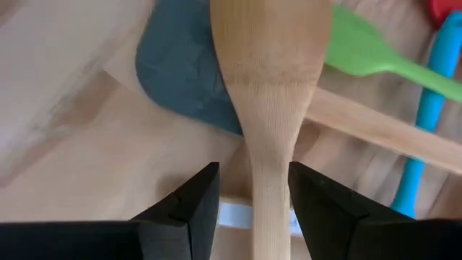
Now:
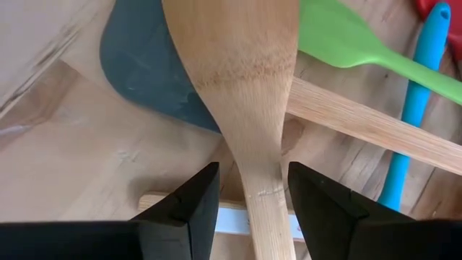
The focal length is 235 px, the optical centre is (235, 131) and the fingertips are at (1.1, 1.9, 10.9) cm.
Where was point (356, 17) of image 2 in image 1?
[371, 28]
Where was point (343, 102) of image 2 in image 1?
[358, 108]
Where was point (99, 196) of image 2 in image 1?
[132, 193]
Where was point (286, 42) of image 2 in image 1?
[315, 57]
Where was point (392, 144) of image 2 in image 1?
[404, 149]
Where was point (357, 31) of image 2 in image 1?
[373, 42]
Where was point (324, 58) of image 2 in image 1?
[340, 66]
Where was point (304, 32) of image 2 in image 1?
[329, 48]
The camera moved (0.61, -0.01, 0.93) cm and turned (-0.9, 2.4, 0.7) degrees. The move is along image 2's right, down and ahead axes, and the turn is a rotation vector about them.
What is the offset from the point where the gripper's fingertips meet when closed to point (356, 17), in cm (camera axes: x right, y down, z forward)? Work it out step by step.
Same point in image 1: (371, 28)
Lens distortion: small
With the camera's turn undone = (371, 28) rotated by (0.9, -2.4, -0.7) degrees = (358, 24)
Shift in y = 24 − 17 = 7 px, too small to triangulate
Estimated depth ≈ 13.6 cm
Right of the camera = (x − centre x) × depth ÷ focal length = (356 − 235) × 13.6 ÷ 235 = 7.0 cm
Down from the camera = (y − centre y) × depth ÷ focal length = (17 − 131) × 13.6 ÷ 235 = -6.6 cm
Offset = (right, down, depth) − fingertips = (7.0, -6.6, 13.6) − (1.1, 1.9, 10.9) = (5.9, -8.5, 2.7) cm
Would the fingertips close on that exact spot? no
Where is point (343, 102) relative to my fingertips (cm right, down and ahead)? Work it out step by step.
Same point in image 1: (358, 108)
Lens distortion: small
With the camera's turn undone = (358, 108) rotated by (0.9, -2.4, -0.7) degrees = (346, 103)
Shift in x = 346 − 343 = 3 px, too small to triangulate
Estimated depth ≈ 12.2 cm
Right of the camera = (x − centre x) × depth ÷ focal length = (343 − 235) × 12.2 ÷ 235 = 5.6 cm
Down from the camera = (y − centre y) × depth ÷ focal length = (102 − 131) × 12.2 ÷ 235 = -1.5 cm
Offset = (right, down, depth) − fingertips = (5.6, -1.5, 12.2) − (1.1, 1.9, 10.9) = (4.5, -3.4, 1.3) cm
Would the fingertips close on that exact spot? no
